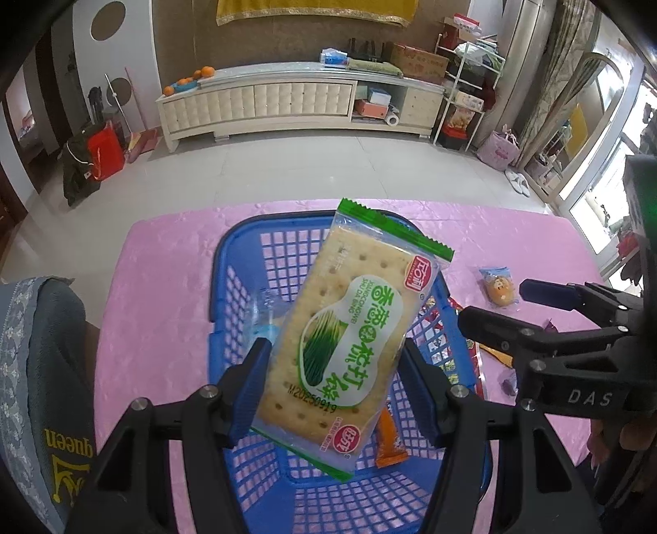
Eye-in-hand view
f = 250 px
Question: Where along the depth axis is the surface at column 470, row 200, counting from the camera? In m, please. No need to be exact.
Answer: Around 1.19 m.

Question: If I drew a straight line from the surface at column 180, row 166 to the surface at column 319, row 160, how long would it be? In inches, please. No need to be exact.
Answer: 30 in

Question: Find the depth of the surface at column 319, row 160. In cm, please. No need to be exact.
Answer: Estimated at 117 cm.

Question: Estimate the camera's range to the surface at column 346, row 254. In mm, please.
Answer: Somewhere near 129 mm.

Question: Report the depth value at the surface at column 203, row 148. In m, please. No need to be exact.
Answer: About 1.18 m.

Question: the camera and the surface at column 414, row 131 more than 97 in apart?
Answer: no

